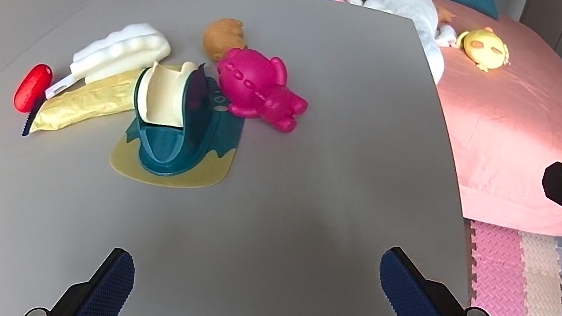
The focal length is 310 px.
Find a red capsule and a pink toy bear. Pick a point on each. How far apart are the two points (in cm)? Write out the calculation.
Red capsule: at (32, 88), depth ≈ 19.7 cm
Pink toy bear: at (258, 88), depth ≈ 18.0 cm
Difference across the image ≈ 19.2 cm
Depth difference = 19.7 - 18.0 = 1.7 cm
Straight-line distance = √(difference across the image² + depth difference²) = √(19.2² + 1.7²) = 19.3 cm
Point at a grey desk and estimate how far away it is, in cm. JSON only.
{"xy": [306, 180], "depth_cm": 17.2}
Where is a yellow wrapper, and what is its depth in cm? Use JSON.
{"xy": [84, 104], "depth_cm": 19.0}
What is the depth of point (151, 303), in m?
0.127
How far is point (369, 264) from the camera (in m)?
0.141
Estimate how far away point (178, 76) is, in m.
0.155
